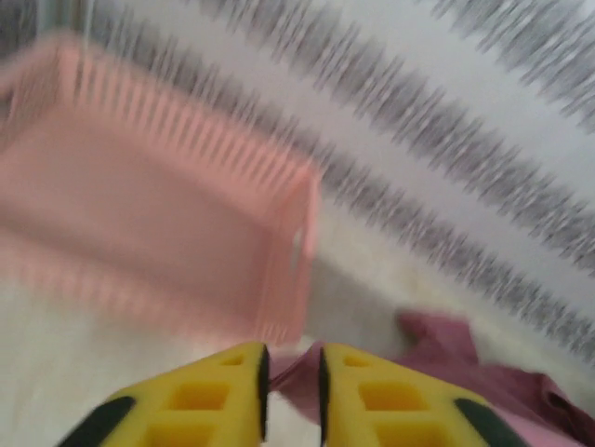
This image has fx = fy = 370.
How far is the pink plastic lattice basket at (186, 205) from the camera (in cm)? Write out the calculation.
Physical size ≈ 25.9 cm
Opposite edges: (114, 312), (183, 96)
Apparent size = sqrt((183 - 114)^2 + (312 - 96)^2) = 227 px
Distance = focal length * physical size / apparent size = 370 * 25.9 / 227 = 42.2 cm
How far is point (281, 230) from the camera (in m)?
0.490
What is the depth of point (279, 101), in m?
0.467
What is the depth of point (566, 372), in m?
0.655
